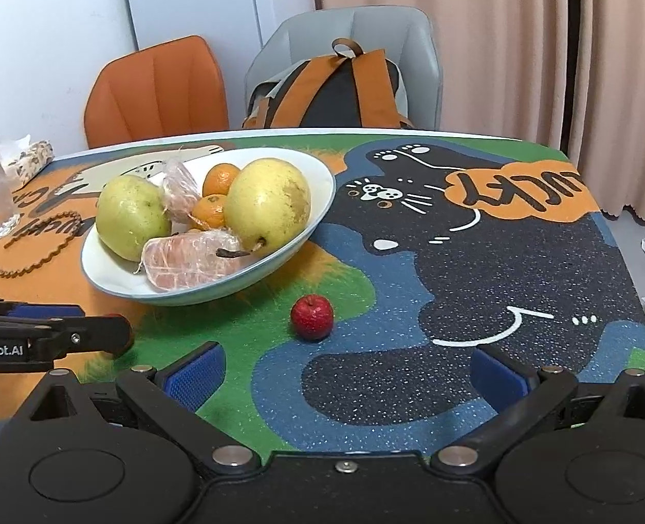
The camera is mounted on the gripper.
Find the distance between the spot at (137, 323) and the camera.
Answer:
Approximately 24.5 cm.
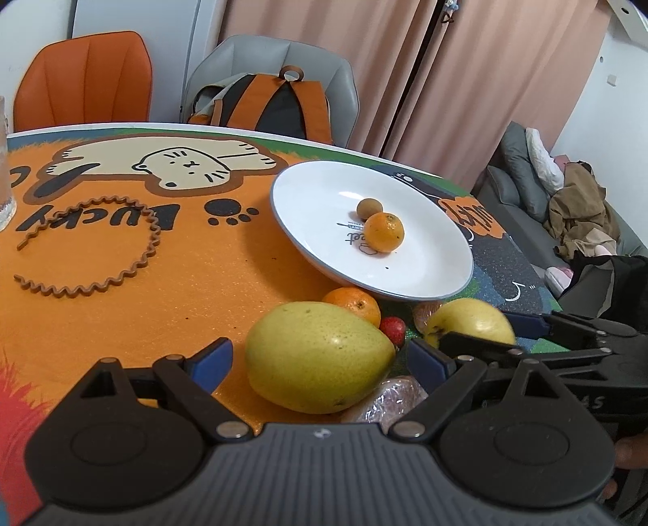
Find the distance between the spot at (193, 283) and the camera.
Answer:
Approximately 21.0 cm.
